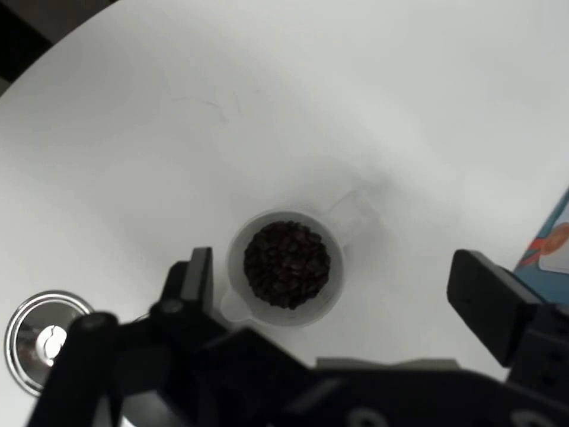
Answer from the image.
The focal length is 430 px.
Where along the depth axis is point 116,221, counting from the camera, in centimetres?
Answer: 40.2 centimetres.
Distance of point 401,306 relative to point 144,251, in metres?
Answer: 0.238 metres.
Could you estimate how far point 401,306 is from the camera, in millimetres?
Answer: 390 millimetres.
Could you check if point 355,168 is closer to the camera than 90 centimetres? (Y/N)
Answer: Y.
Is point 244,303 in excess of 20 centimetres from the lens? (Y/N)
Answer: Y.
